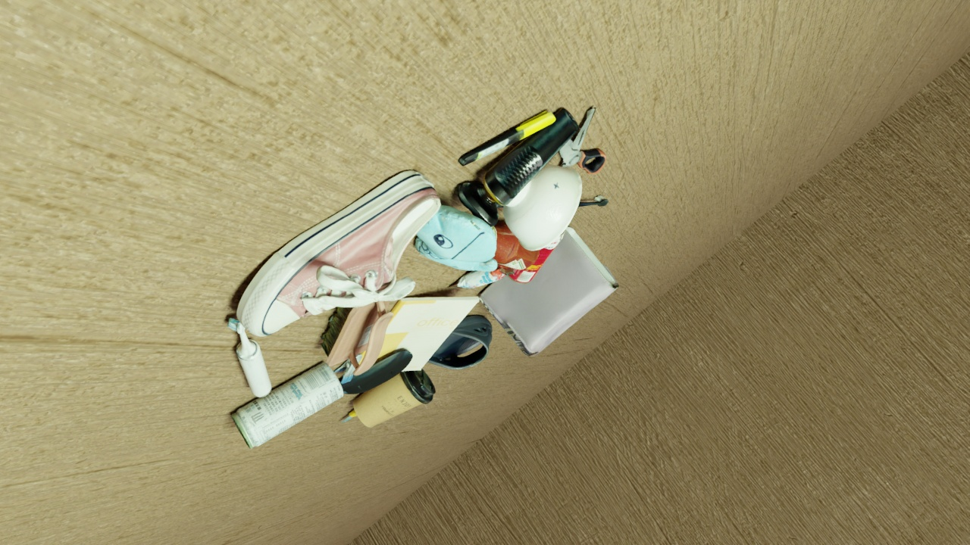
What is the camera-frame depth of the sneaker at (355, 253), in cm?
70.4
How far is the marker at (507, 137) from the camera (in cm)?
77.1
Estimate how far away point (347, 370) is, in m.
1.06
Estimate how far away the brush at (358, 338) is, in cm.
88.7
